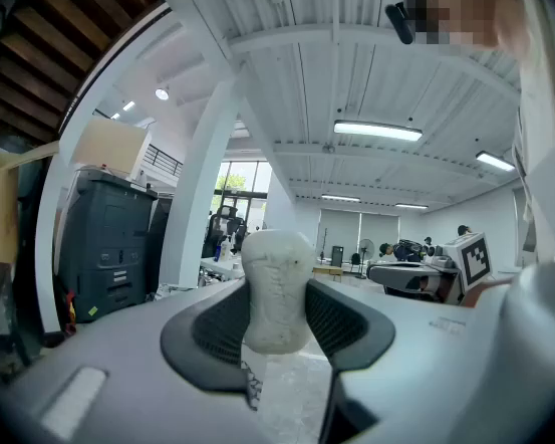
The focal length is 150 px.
Determine whether the spot at (242, 172) is located at a distance greater than 40 feet from the camera.
Options: Yes | No
=> No
How far is the spot at (321, 299) located from the spot at (238, 155)?
Options: 41.8 feet | 127.2 feet | 24.0 feet | 72.9 feet
=> 24.0 feet
How far is the spot at (242, 172) away from the spot at (297, 132)?
Options: 34.5 feet | 23.4 feet | 15.8 feet
=> 15.8 feet
Which is closer: the spot at (146, 142), the spot at (199, 124)?
Options: the spot at (146, 142) | the spot at (199, 124)
=> the spot at (199, 124)
How far away from the viewer does the spot at (297, 132) sit?
Options: 7.3 feet | 3.5 feet
=> 7.3 feet
How far from the camera would you say the spot at (238, 155) is?
Options: 57.0 feet | 21.1 feet | 34.7 feet | 12.9 feet
=> 21.1 feet
What is the depth value of the spot at (321, 299)?
Options: 0.1 feet | 0.3 feet
=> 0.3 feet
